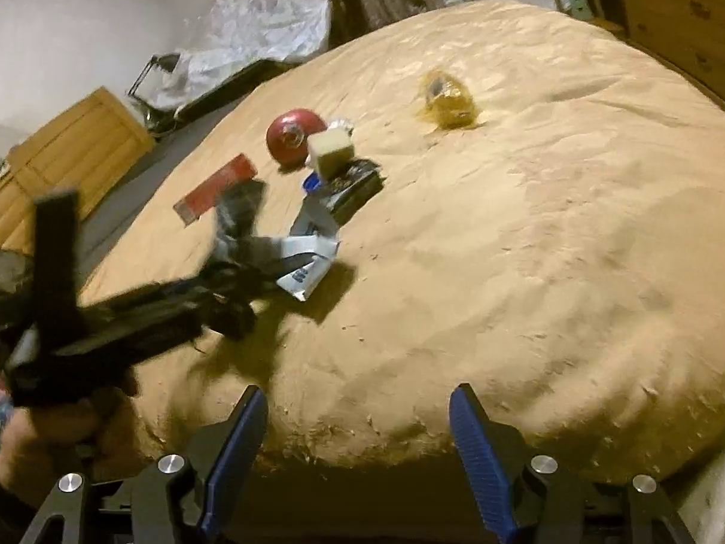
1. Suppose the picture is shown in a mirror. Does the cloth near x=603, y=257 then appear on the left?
Yes.
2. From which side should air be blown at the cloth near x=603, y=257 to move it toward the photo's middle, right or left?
Right.
